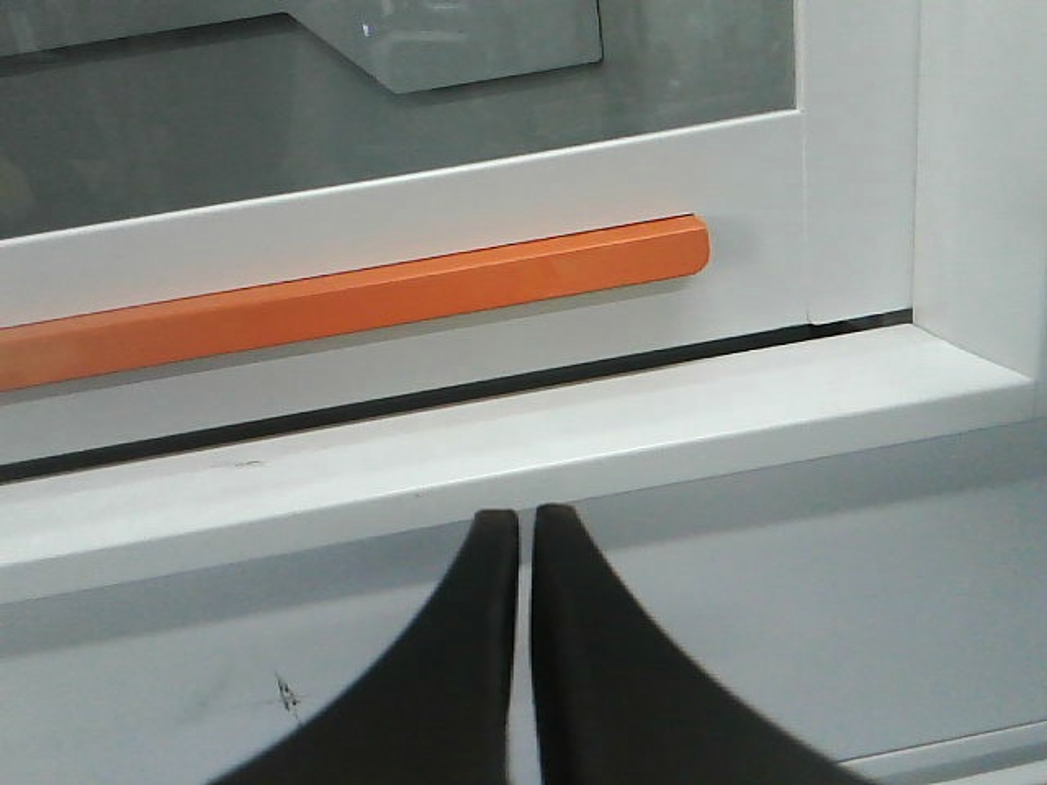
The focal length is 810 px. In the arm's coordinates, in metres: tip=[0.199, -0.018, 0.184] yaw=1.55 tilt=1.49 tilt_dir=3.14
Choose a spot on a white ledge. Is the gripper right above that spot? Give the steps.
White ledge: pixel (815, 399)
Where the gripper would land: (525, 569)
Offset right in the image ≈ 0.119 m
Offset up in the image ≈ 0.229 m
Image right, in the arm's axes = (cos(yaw), sin(yaw)) = (cos(1.55), sin(1.55)) = (0.021, 1.000)
Image up, in the arm's axes = (-sin(yaw), cos(yaw)) = (-1.000, 0.021)
Move = offset right · image right + offset up · image up = 0.119 · (0.021, 1.000) + 0.229 · (-1.000, 0.021) = (-0.227, 0.124) m
Goal = tip + move = (0.199, -0.018) + (-0.227, 0.124) = (-0.028, 0.106) m
Length of the move = √((-0.227)² + 0.124²) = 0.259 m
Lined up (within 0.02 m)? 0.259 ≥ 0.02, so no
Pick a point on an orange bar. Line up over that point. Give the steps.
Orange bar: pixel (92, 344)
Where the gripper would land: (525, 569)
Offset right in the image ≈ -0.193 m
Offset up in the image ≈ 0.229 m
Image right, in the arm's axes = (cos(yaw), sin(yaw)) = (cos(1.55), sin(1.55)) = (0.021, 1.000)
Image up, in the arm's axes = (-sin(yaw), cos(yaw)) = (-1.000, 0.021)
Move = offset right · image right + offset up · image up = -0.193 · (0.021, 1.000) + 0.229 · (-1.000, 0.021) = (-0.233, -0.188) m
Goal = tip + move = (0.199, -0.018) + (-0.233, -0.188) = (-0.034, -0.206) m
Length of the move = √((-0.233)² + (-0.188)²) = 0.299 m
Lined up before moving (within 0.02 m)? 0.299 ≥ 0.02, so no
